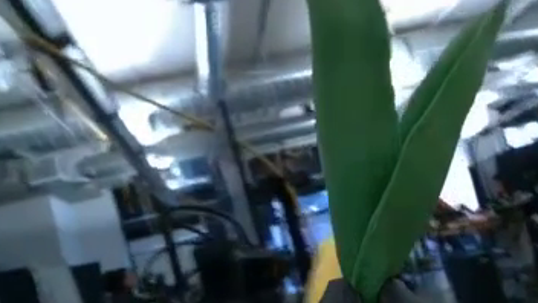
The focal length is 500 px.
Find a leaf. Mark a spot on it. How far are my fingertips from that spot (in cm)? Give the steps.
Where the fingertips would meet: at (369, 301), depth: about 10.9 cm
Leaf: at (349, 23), depth: about 10.1 cm
Forward = object depth - fingertip depth = 10.1 - 10.9 = -0.8 cm
Right of the fingertips: about -0.5 cm
Down from the fingertips: about -5.8 cm
Straight-line distance = sqrt(forward^2 + right^2 + down^2) = sqrt((-0.8)^2 + (-0.5)^2 + (-5.8)^2) = 5.9 cm
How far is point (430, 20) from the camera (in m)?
4.75
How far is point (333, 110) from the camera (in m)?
0.10
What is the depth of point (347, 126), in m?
0.10
